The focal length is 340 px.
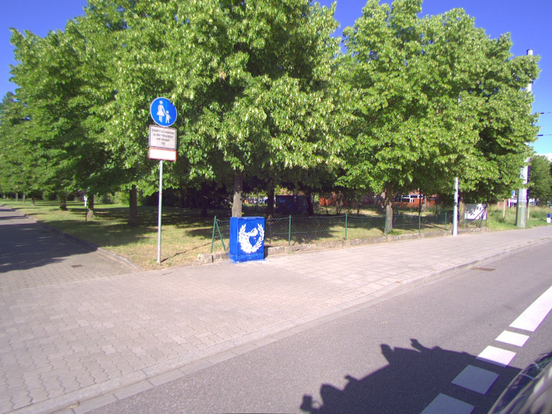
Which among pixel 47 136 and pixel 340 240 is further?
pixel 47 136

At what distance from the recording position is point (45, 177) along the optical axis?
55.8ft

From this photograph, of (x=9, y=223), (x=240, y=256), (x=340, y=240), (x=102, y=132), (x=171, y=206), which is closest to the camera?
(x=240, y=256)

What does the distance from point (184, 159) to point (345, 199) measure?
18761mm

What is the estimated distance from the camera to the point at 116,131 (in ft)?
26.8

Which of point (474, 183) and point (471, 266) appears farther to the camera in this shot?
point (474, 183)

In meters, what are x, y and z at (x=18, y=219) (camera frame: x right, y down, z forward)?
(-14.28, 0.69, 18.17)

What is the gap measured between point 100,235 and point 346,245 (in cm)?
813

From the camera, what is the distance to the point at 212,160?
8.75 m

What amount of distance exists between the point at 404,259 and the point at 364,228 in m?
6.71

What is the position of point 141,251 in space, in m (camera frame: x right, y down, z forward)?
(-3.30, 1.06, 8.24)

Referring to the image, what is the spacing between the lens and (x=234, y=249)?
7845 mm

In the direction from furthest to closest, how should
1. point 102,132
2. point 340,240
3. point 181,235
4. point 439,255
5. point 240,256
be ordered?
point 181,235 → point 340,240 → point 439,255 → point 102,132 → point 240,256

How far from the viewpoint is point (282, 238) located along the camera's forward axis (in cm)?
1136

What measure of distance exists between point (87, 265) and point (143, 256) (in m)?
1.15

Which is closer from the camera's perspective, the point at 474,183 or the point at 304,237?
the point at 304,237

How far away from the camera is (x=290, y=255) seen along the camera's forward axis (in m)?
8.73

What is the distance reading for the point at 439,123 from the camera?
12.0 meters

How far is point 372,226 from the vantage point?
55.2ft

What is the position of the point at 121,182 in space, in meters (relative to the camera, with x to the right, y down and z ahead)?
(-6.02, -0.92, 12.96)

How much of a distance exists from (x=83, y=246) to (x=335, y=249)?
727 centimetres

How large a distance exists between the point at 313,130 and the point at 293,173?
2081mm

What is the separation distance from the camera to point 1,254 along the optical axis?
766cm
